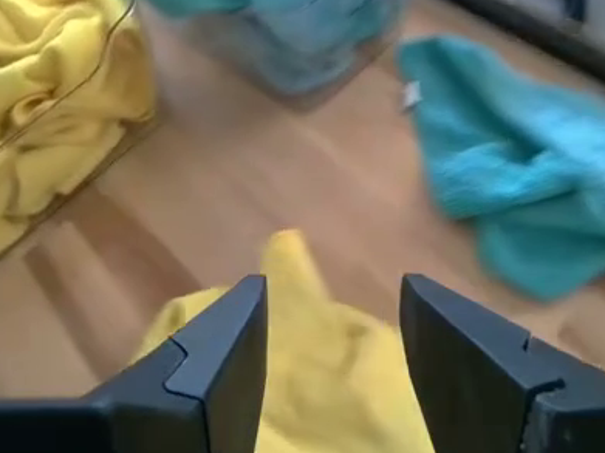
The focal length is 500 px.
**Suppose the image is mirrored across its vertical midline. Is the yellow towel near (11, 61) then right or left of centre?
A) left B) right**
B) right

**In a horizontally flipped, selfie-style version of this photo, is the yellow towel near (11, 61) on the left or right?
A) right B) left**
A) right

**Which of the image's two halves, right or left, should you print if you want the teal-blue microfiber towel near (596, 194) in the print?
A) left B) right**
B) right

